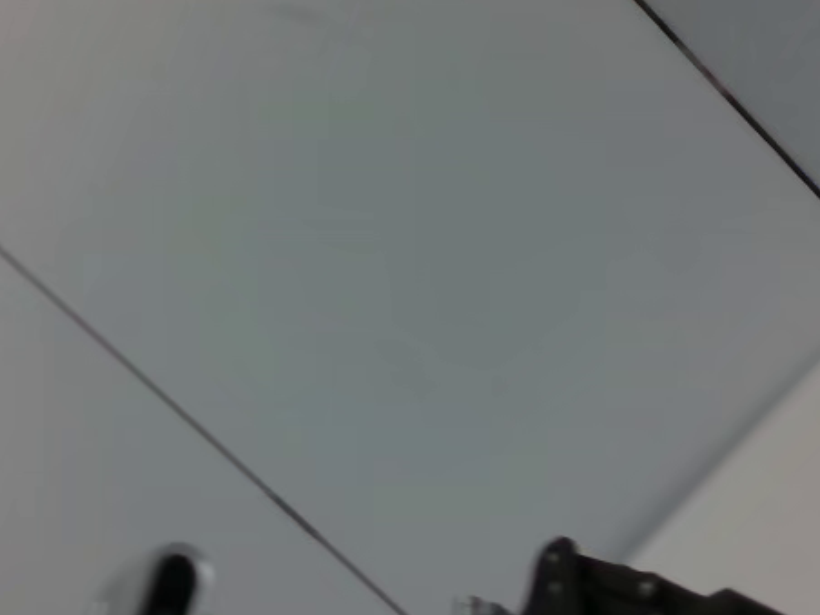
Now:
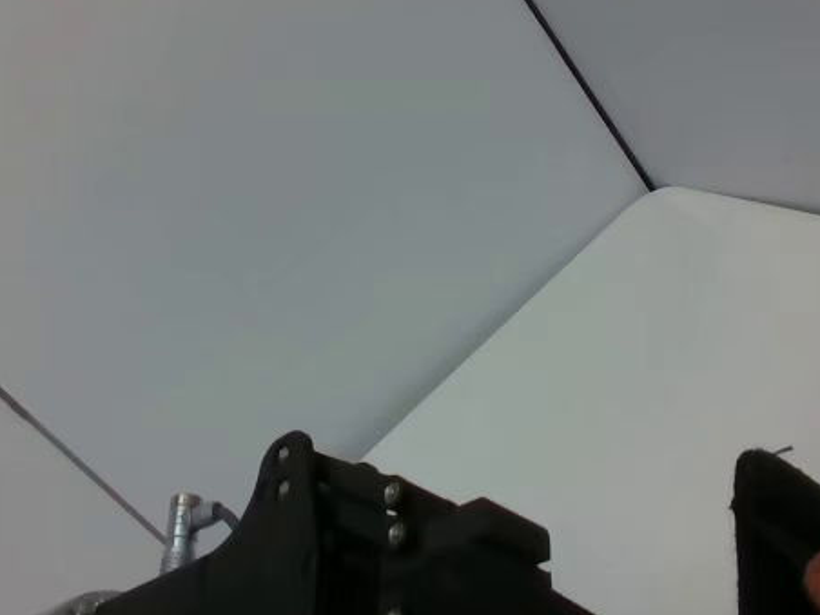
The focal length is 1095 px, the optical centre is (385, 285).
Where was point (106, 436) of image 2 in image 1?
[389, 555]
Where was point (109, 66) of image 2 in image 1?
[369, 222]
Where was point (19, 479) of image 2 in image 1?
[316, 599]
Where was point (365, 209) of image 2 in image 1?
[609, 326]
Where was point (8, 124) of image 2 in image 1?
[289, 281]
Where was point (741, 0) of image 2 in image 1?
out of view
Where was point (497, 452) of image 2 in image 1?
[768, 552]
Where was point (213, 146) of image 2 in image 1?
[463, 282]
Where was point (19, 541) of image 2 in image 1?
out of view
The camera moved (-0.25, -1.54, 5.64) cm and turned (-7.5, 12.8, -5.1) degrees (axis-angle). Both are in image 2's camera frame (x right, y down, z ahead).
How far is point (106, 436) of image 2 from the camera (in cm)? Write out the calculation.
In image 1: (389, 555)
Lens distortion: small
With the camera's turn undone = (389, 555) rotated by (7.5, -12.8, 5.1) degrees = (125, 400)
Shift in y = 400 - 436 = -36 px
Pixels from centre = 400 - 285 = 115 px
Depth = (focal length * move down - pixels from centre * move ahead) / shift = (1095 * (-1.54) - 115 * 5.64) / (-36) = (-1686.3 - 648.6) / (-36) = -2334.9 / (-36) = 64.9 cm
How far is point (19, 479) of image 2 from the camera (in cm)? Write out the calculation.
In image 1: (316, 599)
Lens distortion: small
With the camera's turn undone = (316, 599) rotated by (7.5, -12.8, 5.1) degrees = (46, 440)
Shift in y = 440 - 479 = -39 px
Pixels from centre = 440 - 285 = 155 px
Depth = (focal length * move down - pixels from centre * move ahead) / shift = (1095 * (-1.54) - 155 * 5.64) / (-39) = (-1686.3 - 874.2) / (-39) = -2560.5 / (-39) = 65.7 cm
